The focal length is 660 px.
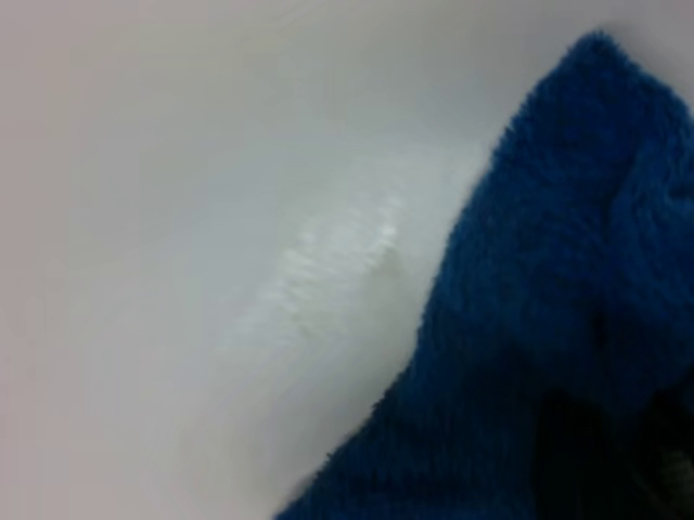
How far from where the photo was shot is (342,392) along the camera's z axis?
0.453 feet

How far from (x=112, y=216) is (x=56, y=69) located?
0.03m

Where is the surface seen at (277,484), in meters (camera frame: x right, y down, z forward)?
(-0.014, 0.048, 0.145)

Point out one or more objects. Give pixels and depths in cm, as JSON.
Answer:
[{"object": "table", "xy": [164, 217], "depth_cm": 13.5}]

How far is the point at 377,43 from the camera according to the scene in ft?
0.40

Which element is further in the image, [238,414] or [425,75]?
[238,414]

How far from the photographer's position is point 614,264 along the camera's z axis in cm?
11.9

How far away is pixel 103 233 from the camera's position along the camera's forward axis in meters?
0.14

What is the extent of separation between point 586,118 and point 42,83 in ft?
0.34

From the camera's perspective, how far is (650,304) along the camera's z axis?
0.12 metres

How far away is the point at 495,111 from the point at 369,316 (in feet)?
0.15

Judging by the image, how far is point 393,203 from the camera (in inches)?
5.02

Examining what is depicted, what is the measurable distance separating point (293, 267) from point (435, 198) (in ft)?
0.10

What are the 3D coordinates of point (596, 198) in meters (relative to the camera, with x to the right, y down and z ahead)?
(0.046, -0.012, 0.121)

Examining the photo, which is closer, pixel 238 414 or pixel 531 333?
pixel 531 333

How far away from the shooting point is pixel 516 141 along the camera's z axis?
0.403ft

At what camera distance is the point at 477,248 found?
0.12 meters
